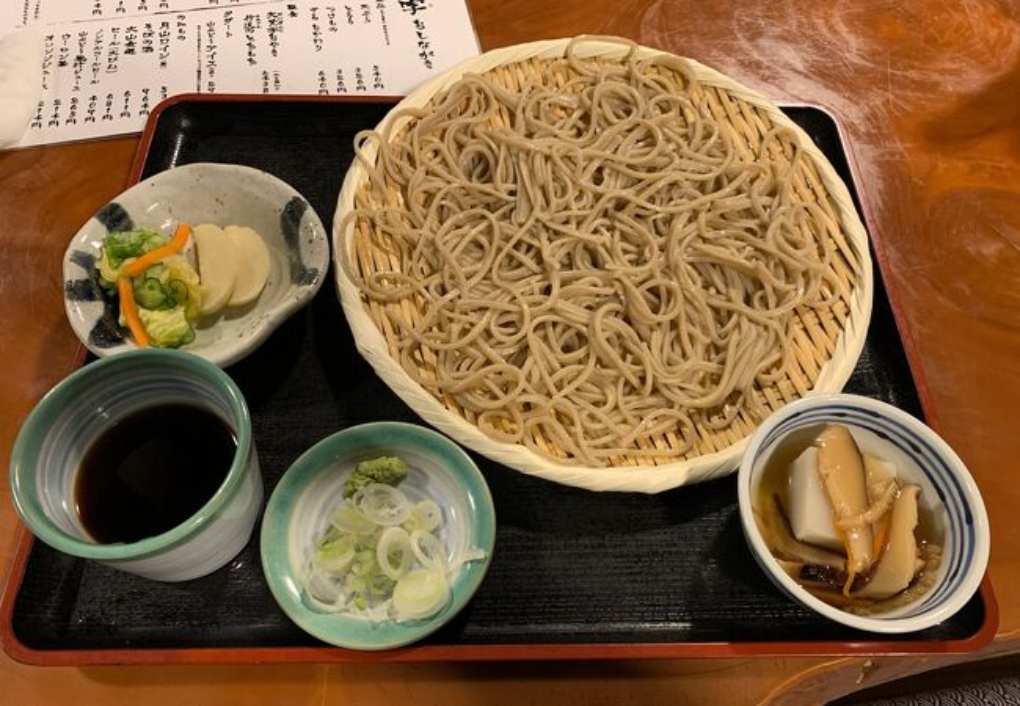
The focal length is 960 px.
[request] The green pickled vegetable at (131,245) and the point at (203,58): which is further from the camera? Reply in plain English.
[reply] The point at (203,58) is farther.
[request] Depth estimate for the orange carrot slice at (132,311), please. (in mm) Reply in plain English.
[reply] Roughly 394 millimetres.
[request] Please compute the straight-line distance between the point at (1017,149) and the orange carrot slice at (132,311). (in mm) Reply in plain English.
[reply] They're about 467 millimetres apart.
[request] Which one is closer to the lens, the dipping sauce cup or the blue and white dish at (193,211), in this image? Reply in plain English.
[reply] It's the dipping sauce cup.
